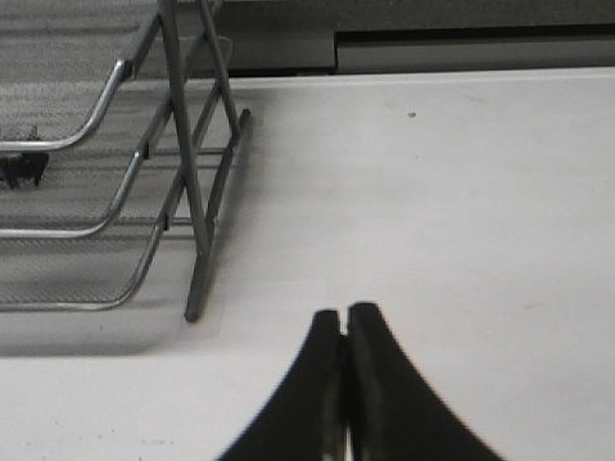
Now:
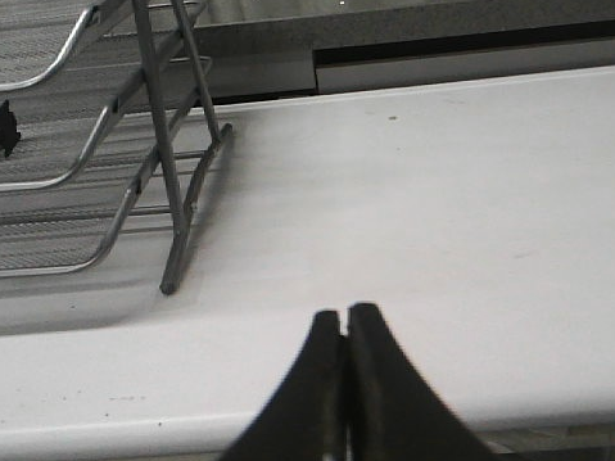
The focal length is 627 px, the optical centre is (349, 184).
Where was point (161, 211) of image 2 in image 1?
[183, 223]
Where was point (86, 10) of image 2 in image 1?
[118, 62]
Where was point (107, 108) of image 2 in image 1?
[137, 155]
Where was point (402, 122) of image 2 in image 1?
[421, 121]
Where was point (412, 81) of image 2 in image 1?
[434, 67]
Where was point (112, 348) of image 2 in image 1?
[141, 382]
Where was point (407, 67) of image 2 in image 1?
[430, 53]
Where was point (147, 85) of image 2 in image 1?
[174, 113]
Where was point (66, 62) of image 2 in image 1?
[100, 125]
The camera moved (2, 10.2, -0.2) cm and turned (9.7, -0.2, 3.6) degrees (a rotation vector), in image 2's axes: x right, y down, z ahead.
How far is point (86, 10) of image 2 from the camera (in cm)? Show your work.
In image 1: (118, 62)
Lens distortion: small
Without the rotation = (118, 62) rotated by (-9.7, 0.2, -3.6) degrees = (120, 184)
Disparity in y = 184 - 10 = 174 px
Pixels from centre = 184 - 184 = 0 px
Depth = (focal length * move down - pixels from centre * move ahead) / disparity = (627 * 10.2 - 0 * (-0.2)) / 174 = (6395.4 - 0) / 174 = 6395.4 / 174 = 36.8 cm
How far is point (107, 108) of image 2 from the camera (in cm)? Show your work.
In image 1: (137, 155)
Lens distortion: small
Without the rotation = (137, 155) rotated by (-9.7, 0.2, -3.6) degrees = (140, 275)
Disparity in y = 275 - 108 = 167 px
Pixels from centre = 275 - 184 = 91 px
Depth = (focal length * move down - pixels from centre * move ahead) / disparity = (627 * 10.2 - 91 * (-0.2)) / 167 = (6395.4 - (-18.2)) / 167 = 6413.6 / 167 = 38.4 cm
